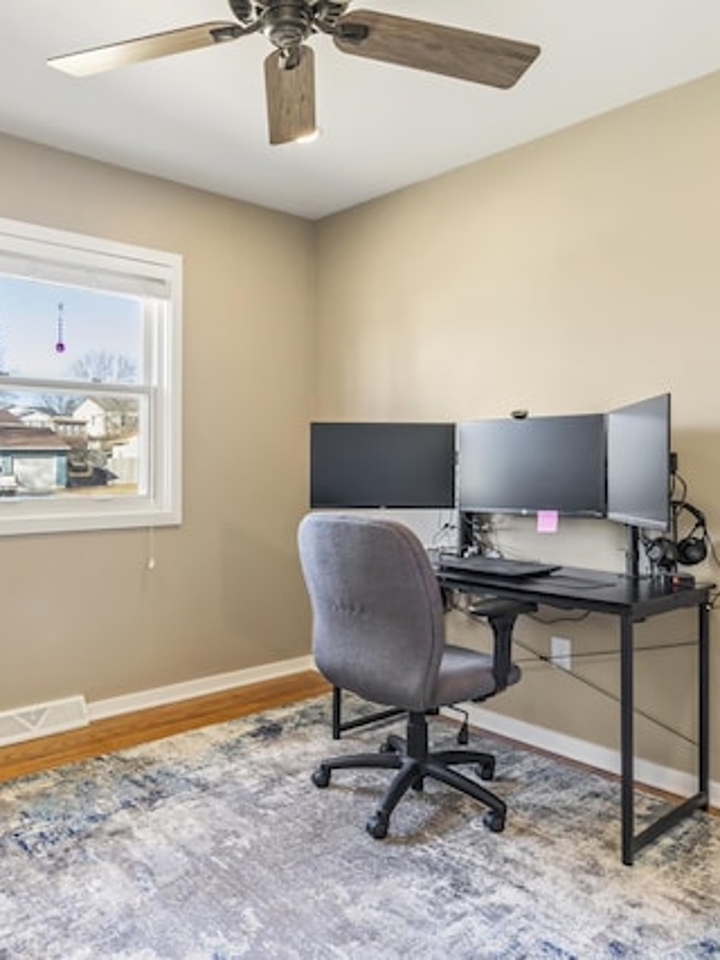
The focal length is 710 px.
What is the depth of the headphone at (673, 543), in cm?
250.0
